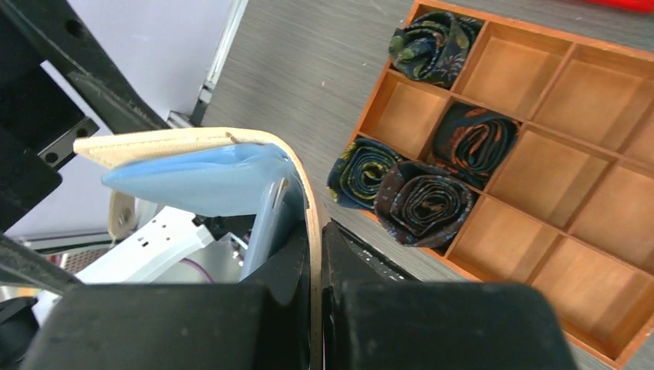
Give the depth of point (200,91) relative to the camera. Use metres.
0.682
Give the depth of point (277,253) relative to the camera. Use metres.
0.105
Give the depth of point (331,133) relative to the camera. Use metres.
0.500
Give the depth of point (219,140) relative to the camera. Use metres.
0.111
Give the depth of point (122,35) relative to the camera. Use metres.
0.548
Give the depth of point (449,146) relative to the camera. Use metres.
0.350
